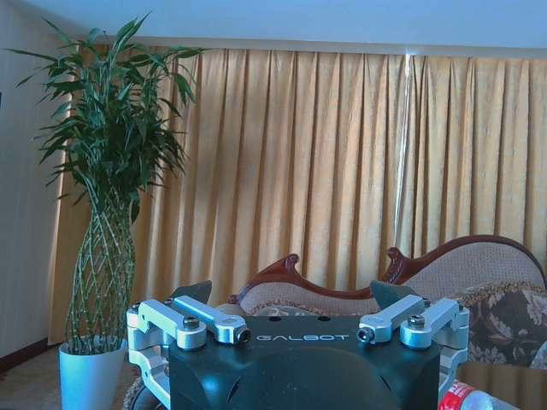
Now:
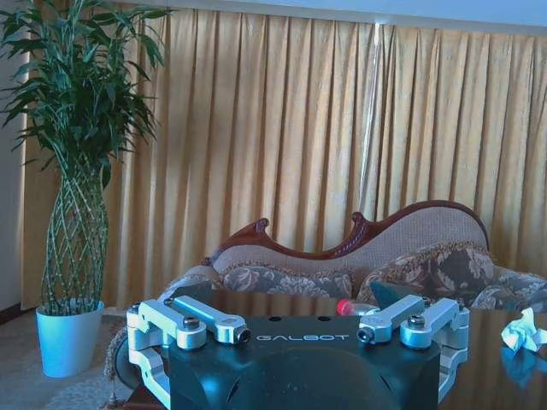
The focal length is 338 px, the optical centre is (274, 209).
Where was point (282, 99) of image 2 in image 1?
[311, 132]
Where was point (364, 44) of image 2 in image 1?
[395, 75]
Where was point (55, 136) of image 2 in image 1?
[87, 171]
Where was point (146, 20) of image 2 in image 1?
[179, 60]
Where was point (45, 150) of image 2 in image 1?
[79, 185]
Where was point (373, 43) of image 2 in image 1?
[404, 73]
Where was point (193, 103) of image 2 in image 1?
[222, 138]
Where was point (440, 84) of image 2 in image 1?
[477, 113]
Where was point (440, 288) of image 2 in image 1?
[494, 335]
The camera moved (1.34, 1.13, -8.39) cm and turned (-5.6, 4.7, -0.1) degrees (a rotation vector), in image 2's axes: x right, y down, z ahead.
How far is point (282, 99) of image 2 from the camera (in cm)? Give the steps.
Same point in image 1: (311, 132)
Lens distortion: small
Without the rotation = (311, 132) rotated by (5.6, -4.7, 0.1) degrees = (284, 97)
Parallax in x = 284 - 282 = 2 px, too small to triangulate
Estimated depth ~ 249.8 cm
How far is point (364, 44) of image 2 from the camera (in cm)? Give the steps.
Same point in image 1: (395, 75)
Lens distortion: small
Without the rotation = (395, 75) rotated by (5.6, -4.7, 0.1) degrees = (369, 39)
Parallax in x = 369 - 364 = 5 px, too small to triangulate
Estimated depth ~ 247.8 cm
